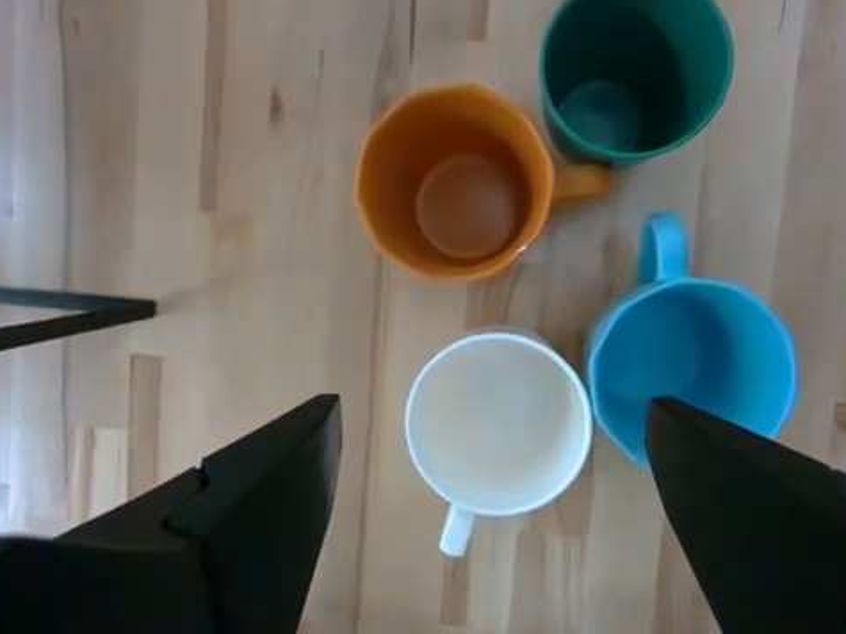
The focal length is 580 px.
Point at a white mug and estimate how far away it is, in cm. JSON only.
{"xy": [499, 414], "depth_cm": 29.4}
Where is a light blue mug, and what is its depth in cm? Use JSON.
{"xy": [690, 341], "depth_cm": 33.6}
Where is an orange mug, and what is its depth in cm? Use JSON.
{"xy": [460, 182], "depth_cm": 34.3}
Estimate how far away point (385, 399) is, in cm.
36.4
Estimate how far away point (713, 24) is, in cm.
23.6
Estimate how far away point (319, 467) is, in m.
0.09
